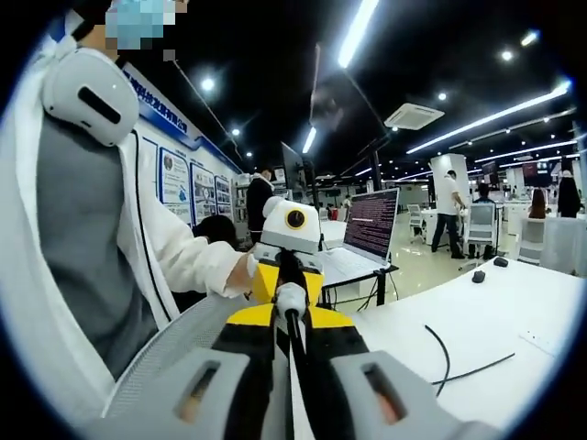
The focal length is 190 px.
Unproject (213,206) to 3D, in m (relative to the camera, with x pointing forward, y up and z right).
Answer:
(3.028, 0.244, -1.343)

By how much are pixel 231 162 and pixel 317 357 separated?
4416mm

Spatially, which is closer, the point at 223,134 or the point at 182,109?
the point at 182,109

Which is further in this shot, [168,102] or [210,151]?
[210,151]

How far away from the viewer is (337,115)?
22.97 inches

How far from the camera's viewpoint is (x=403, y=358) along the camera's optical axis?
0.994 feet

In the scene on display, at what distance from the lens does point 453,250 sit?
2559 millimetres

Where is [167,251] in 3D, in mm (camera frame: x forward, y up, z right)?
(310, -58, -241)

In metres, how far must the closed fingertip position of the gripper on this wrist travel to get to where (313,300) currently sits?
0.030

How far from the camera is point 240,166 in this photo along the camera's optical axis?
463.4 centimetres

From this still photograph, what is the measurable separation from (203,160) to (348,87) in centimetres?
293.0

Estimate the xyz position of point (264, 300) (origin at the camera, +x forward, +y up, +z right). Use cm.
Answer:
(15.2, -6.6, -2.5)

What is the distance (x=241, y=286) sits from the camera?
32.4 centimetres

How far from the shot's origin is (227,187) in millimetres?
3879

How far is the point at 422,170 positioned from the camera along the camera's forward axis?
498.8 centimetres

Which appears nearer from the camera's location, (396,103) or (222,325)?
(222,325)

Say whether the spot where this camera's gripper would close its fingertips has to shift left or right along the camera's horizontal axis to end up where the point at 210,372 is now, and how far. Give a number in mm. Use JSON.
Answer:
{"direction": "left", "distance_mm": 33}

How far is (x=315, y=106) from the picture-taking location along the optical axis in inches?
29.04

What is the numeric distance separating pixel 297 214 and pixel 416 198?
595.9 centimetres

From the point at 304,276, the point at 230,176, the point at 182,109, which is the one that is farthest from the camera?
the point at 230,176

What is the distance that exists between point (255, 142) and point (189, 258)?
405.8cm

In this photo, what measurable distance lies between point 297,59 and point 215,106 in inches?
57.42

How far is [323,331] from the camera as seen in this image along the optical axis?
8.4cm

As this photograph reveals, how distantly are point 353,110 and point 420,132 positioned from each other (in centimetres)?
449.7

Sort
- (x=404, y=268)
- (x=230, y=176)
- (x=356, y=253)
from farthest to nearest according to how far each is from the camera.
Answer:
(x=230, y=176) → (x=404, y=268) → (x=356, y=253)

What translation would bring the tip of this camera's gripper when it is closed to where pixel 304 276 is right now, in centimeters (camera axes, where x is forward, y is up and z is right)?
(6.5, 0.6, 0.6)

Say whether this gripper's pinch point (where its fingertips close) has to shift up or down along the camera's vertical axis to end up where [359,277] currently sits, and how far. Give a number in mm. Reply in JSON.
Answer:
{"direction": "down", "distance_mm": 102}
